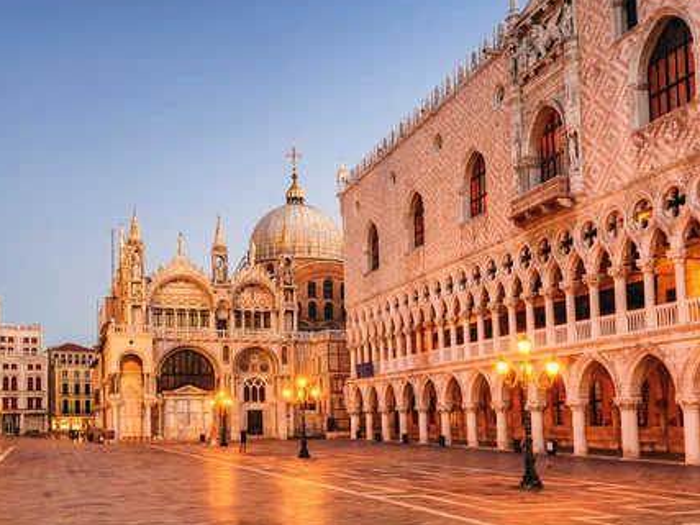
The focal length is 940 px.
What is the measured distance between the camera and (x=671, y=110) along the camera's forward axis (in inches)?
1118

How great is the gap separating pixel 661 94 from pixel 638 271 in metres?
6.88

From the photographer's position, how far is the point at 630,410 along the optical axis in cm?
2994

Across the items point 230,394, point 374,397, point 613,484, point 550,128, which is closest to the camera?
point 613,484

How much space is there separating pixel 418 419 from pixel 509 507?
32.5 metres

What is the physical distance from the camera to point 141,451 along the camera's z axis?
44231 mm

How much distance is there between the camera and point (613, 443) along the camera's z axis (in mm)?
36953

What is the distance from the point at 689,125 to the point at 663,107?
214 cm

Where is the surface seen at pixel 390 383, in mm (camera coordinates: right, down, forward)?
(2223, 6551, 51184)

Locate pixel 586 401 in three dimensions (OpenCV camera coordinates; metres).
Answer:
(8.18, 4.80, 32.78)

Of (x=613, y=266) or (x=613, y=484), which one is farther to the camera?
(x=613, y=266)

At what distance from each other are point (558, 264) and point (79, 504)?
21.5m

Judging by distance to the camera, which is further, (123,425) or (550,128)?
(123,425)

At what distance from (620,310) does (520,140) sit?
9.21m

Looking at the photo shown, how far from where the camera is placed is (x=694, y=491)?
62.5 feet

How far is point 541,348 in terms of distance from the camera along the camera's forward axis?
116ft

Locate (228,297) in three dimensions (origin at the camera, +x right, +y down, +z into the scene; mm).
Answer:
(-8611, 2504, 66658)

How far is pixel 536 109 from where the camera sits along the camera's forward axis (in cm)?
3597

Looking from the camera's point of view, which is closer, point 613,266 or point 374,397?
point 613,266

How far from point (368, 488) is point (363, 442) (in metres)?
31.1

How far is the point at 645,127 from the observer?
2900 centimetres

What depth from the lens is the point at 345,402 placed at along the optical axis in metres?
59.5

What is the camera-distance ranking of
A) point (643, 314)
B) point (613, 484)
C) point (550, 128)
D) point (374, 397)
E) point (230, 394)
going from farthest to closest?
point (230, 394) → point (374, 397) → point (550, 128) → point (643, 314) → point (613, 484)
